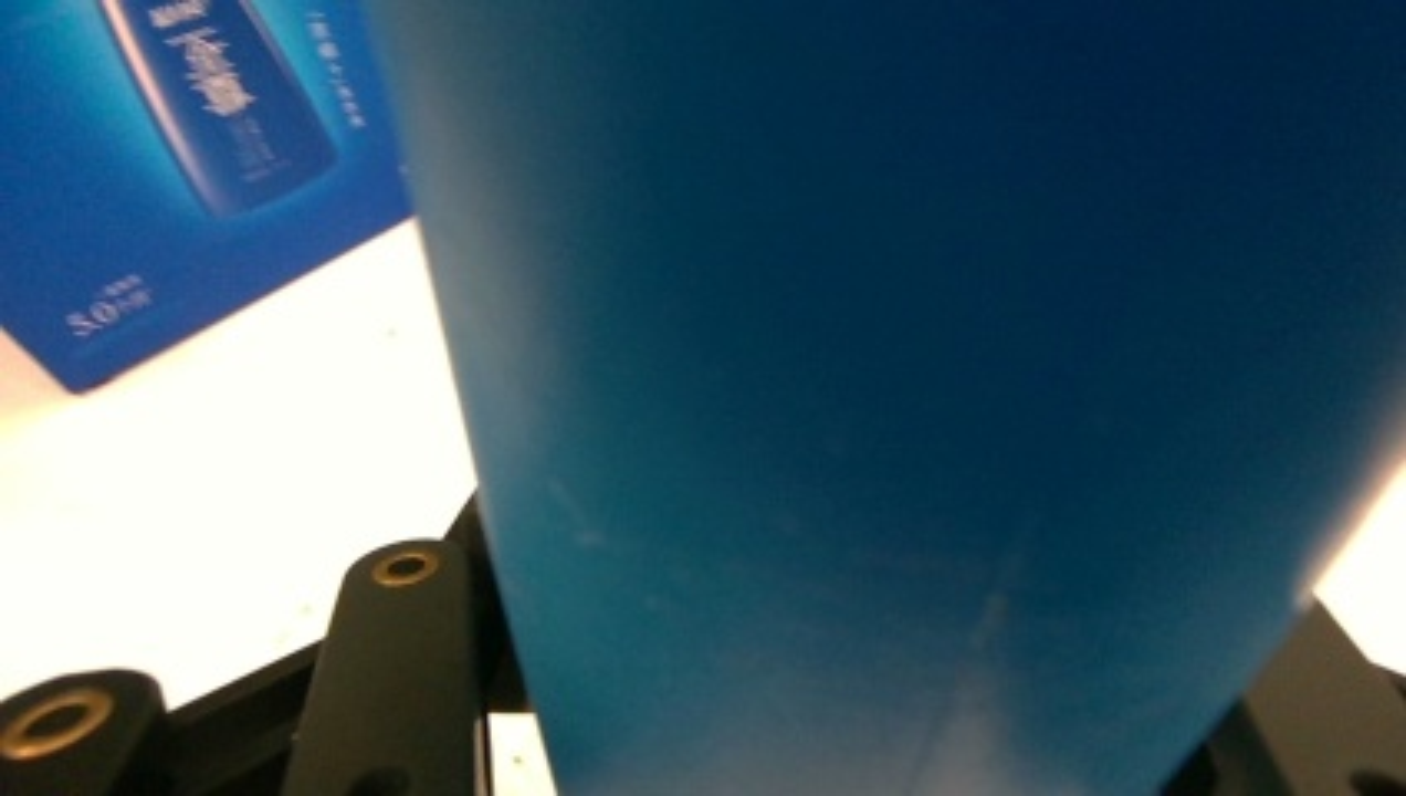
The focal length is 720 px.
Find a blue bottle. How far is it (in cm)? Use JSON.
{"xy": [220, 91], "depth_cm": 31.4}
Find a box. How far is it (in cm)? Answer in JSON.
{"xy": [203, 160], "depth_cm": 32.3}
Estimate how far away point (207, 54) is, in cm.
30.5
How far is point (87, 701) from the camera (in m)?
0.067
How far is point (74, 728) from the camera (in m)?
0.064
